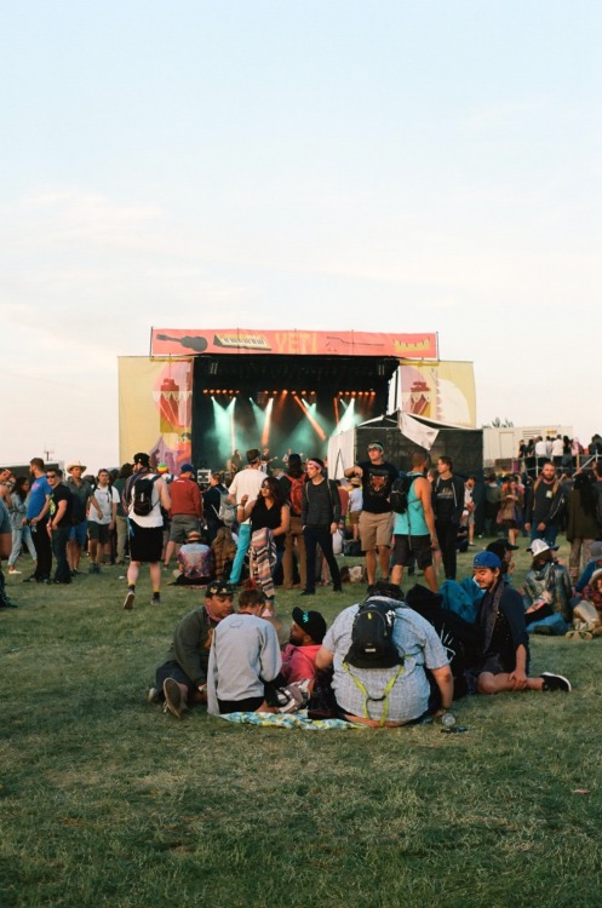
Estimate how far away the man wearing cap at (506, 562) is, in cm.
952.3
